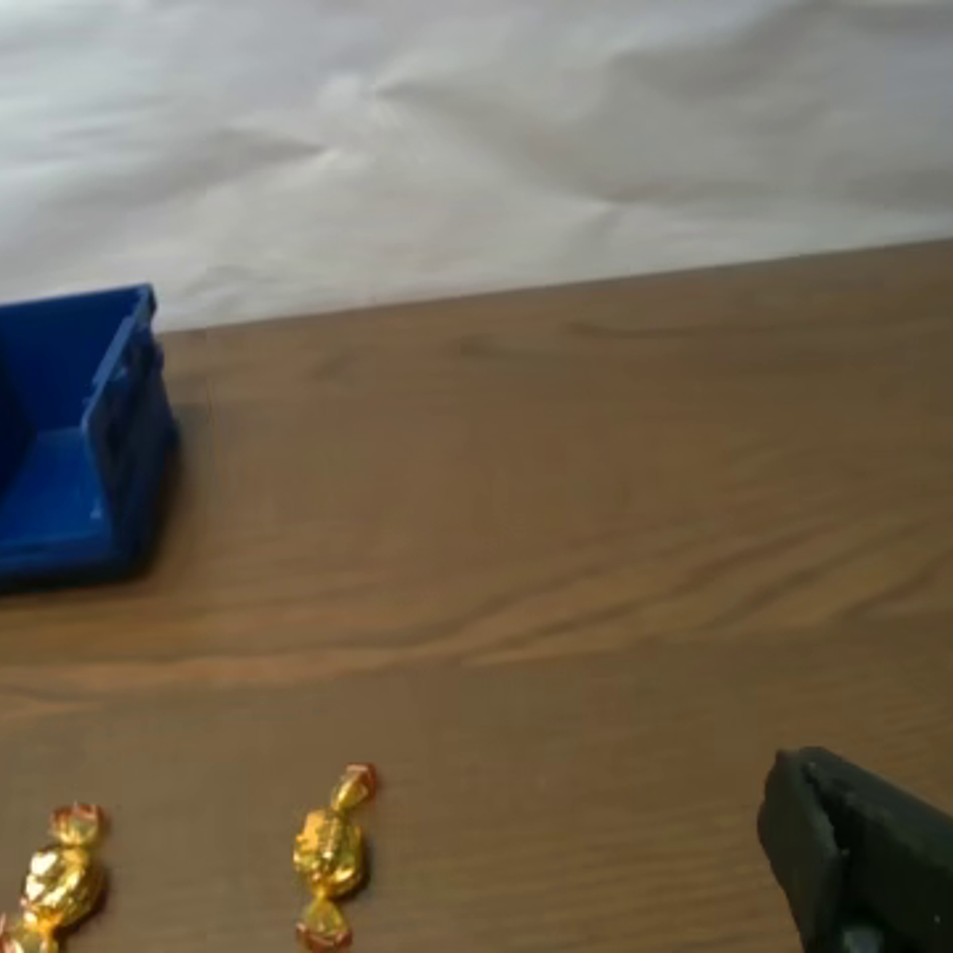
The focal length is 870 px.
(1) which way from the gripper is the gold candy at pixel (332, 864) in the image, left or right?
Solution: left
(2) gripper needs to back off from the gold candy at pixel (332, 864) — up or down in the frame?
Solution: up
(3) Can you tell me if the gold-wrapped candy at pixel (67, 872) is right or left of the gold candy at pixel (332, 864) in this shot?
Solution: left
(4) Is a 20 centimeters forward movement of the gripper going to overshoot the gold candy at pixel (332, 864) with the fingertips?
Solution: yes
